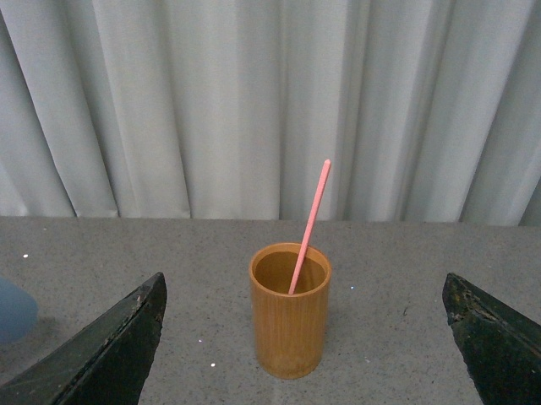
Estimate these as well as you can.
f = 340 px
<question>The surface at (261, 310) and the surface at (117, 221): distance, in mm? Roughly is fine. Reply in plain English.</question>
<answer>It's about 424mm.</answer>
<question>Can you tell how far the surface at (275, 163) is from the camera, in mm? Roughly is fine. Reply in plain English.</question>
<answer>Depth: 603mm.</answer>
<question>Verify: the surface at (43, 289) has smaller depth from the camera than the surface at (261, 310). Write 1 for yes and 0 for no.</question>
<answer>0</answer>
<question>The surface at (204, 123) closer than 300mm to the lens? Write 1 for yes and 0 for no.</question>
<answer>0</answer>
<question>Calculate the distance from the surface at (275, 163) to the surface at (92, 58). Answer in mm. Roughly is fine. Reply in plain English.</question>
<answer>~338mm</answer>
